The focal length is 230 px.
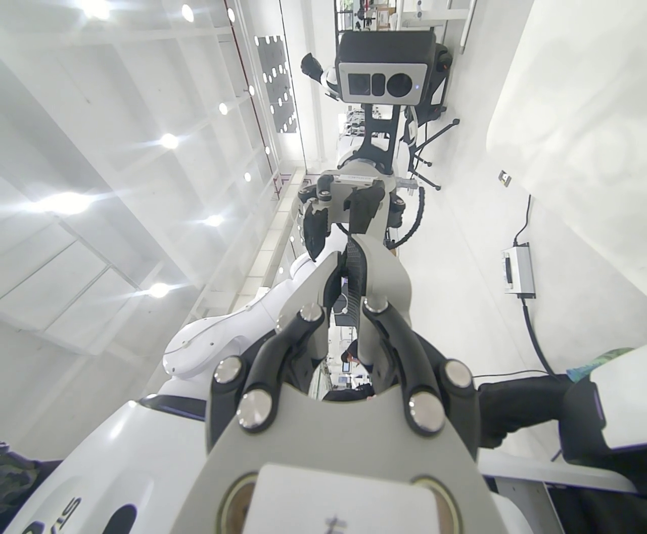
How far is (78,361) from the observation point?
301.2cm

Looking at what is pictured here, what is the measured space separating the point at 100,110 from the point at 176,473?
471.9 cm

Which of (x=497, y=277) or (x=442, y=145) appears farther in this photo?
(x=442, y=145)

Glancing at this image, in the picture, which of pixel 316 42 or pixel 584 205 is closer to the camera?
pixel 584 205

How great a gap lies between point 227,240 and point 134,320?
85.71 inches

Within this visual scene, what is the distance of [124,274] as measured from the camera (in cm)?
346.4

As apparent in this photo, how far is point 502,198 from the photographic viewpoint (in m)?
1.391

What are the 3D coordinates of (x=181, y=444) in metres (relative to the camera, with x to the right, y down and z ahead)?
(-0.209, 0.252, 0.291)

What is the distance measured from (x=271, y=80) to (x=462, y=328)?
7087mm

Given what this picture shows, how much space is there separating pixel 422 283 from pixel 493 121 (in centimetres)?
278.6

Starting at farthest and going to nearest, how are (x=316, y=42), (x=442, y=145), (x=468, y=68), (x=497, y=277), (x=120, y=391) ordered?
(x=316, y=42), (x=120, y=391), (x=442, y=145), (x=468, y=68), (x=497, y=277)

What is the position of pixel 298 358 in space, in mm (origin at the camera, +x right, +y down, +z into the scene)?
(-15, 37, 77)

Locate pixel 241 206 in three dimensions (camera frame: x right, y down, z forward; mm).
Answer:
(-2491, -1080, 5529)

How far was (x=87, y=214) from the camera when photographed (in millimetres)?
3058

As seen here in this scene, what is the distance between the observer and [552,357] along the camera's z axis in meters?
1.014

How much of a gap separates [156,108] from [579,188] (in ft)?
17.483

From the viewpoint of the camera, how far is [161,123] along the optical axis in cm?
380.4

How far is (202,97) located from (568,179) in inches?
230.54

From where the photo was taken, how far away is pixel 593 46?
0.719ft

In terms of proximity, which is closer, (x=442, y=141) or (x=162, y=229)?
(x=442, y=141)

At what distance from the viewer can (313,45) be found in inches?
206.01

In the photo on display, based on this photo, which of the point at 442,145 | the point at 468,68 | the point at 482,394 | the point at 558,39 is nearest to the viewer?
the point at 558,39

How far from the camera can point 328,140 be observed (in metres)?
6.518
